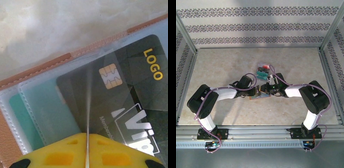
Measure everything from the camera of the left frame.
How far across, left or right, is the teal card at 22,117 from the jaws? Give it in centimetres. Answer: 3.2 left
